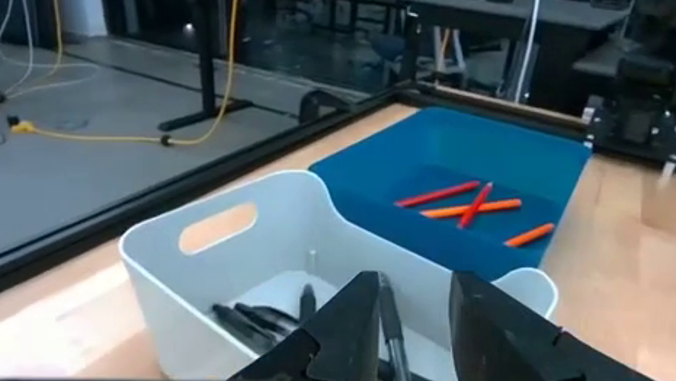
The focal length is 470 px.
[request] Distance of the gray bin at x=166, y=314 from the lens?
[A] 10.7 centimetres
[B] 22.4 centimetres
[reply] [B]
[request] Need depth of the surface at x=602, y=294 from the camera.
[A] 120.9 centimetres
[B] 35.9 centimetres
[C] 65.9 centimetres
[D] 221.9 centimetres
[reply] [B]
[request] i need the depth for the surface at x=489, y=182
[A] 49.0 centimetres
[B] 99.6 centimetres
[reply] [A]
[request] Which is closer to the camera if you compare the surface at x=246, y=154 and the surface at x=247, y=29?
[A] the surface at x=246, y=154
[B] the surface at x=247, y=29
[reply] [A]
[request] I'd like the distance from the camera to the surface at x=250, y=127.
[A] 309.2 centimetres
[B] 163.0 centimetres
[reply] [A]
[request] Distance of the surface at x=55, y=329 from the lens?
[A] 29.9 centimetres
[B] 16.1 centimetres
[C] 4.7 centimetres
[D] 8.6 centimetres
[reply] [A]
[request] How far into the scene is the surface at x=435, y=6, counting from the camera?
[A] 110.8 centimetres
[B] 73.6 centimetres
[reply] [A]
